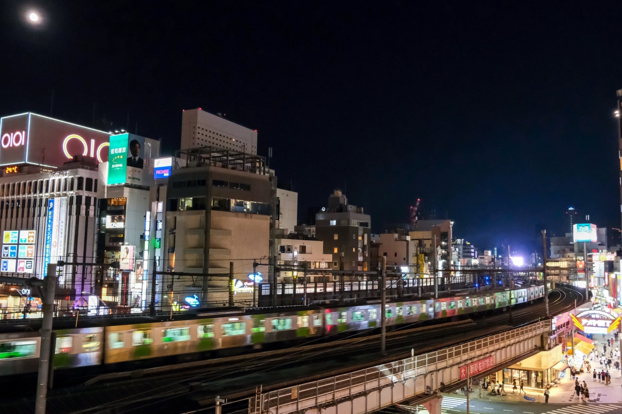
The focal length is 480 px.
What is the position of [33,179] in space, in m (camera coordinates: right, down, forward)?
(-41.69, -4.12, 75.91)

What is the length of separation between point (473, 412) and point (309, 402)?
21107 millimetres

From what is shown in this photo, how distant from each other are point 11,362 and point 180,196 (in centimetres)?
3872

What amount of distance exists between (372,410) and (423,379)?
3629 millimetres

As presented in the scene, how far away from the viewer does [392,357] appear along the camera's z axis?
18782 mm

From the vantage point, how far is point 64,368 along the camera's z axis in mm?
17630

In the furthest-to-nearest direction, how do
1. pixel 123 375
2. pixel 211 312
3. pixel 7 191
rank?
pixel 7 191, pixel 211 312, pixel 123 375

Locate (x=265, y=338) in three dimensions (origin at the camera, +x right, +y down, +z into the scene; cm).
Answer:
(-224, 659, 2427)

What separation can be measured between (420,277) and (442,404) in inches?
654

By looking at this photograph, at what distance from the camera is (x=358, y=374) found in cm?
1605

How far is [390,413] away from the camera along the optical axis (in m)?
19.2

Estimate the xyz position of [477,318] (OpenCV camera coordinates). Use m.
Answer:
(14.92, 10.04, 42.52)

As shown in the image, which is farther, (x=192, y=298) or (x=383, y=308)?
(x=192, y=298)

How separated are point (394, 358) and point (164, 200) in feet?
158

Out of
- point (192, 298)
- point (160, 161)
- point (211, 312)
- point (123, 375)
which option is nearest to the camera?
point (123, 375)

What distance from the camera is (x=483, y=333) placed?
1016 inches

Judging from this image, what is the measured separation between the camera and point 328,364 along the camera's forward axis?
62.0 feet

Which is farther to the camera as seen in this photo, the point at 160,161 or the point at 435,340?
the point at 160,161

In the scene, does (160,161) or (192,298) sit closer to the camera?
(192,298)

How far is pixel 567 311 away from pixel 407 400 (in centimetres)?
3105

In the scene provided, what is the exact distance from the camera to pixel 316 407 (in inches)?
574

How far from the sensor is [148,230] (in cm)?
6071

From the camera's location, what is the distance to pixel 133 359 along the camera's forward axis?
1955 centimetres
